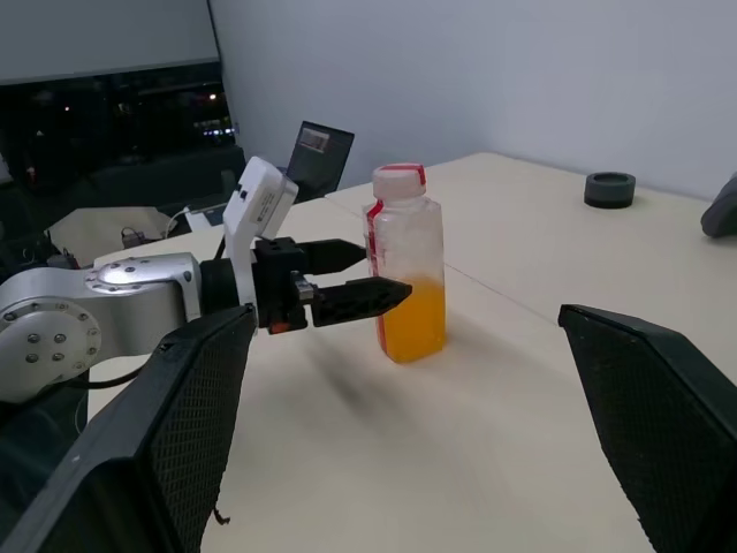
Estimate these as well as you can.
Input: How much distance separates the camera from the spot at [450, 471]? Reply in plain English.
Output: Somewhere near 28.0 cm.
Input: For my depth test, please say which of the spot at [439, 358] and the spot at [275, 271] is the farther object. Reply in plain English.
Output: The farther one is the spot at [439, 358].
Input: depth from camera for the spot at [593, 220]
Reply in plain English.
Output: Depth: 56.1 cm.
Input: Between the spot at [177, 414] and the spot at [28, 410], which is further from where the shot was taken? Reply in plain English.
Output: The spot at [28, 410] is further away.
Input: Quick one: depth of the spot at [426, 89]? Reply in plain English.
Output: 88.7 cm, roughly.
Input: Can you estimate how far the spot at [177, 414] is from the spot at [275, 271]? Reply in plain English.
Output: That's roughly 23.0 cm.
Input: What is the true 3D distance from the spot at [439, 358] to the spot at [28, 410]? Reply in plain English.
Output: It comes to 27.9 cm.
